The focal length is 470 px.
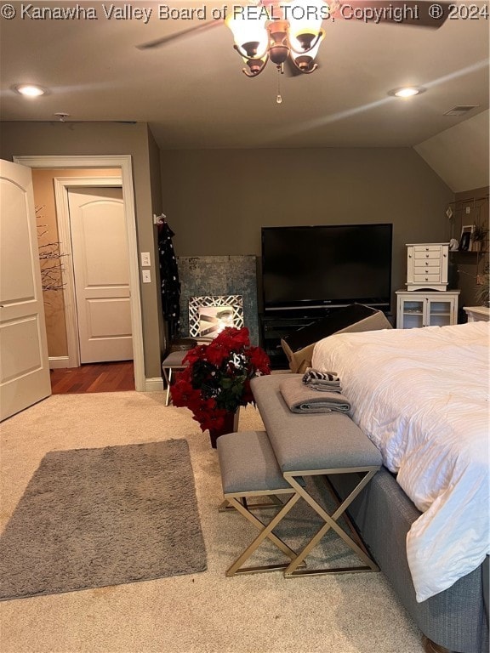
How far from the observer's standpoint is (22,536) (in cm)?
225

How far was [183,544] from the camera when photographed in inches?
85.0

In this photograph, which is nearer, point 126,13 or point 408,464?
point 408,464

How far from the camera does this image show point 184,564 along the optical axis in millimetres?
2023

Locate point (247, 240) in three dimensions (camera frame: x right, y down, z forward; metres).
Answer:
(0.02, -1.00, 5.38)

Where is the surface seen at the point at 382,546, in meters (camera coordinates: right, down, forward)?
(0.53, 0.84, 1.79)

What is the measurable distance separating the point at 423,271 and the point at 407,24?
3.19 meters

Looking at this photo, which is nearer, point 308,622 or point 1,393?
point 308,622

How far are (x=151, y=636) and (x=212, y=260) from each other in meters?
4.02

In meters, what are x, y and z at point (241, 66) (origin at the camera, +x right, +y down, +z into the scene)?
(-0.02, -1.57, 2.83)

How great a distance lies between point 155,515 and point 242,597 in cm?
72

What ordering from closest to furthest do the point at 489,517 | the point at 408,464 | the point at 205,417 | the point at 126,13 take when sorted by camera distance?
the point at 489,517, the point at 408,464, the point at 126,13, the point at 205,417

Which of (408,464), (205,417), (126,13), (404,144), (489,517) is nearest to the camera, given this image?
(489,517)

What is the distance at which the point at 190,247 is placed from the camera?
5.34 metres

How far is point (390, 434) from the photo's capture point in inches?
73.0

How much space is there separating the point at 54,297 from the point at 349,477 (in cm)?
441

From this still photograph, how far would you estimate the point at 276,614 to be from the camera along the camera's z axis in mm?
1748

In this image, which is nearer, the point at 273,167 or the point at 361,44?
the point at 361,44

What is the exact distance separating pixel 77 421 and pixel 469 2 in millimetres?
3664

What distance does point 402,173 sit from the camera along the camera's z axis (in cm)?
540

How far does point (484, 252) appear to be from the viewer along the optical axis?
4.84 metres

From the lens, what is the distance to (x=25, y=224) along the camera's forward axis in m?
4.04

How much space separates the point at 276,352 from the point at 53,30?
3.54m
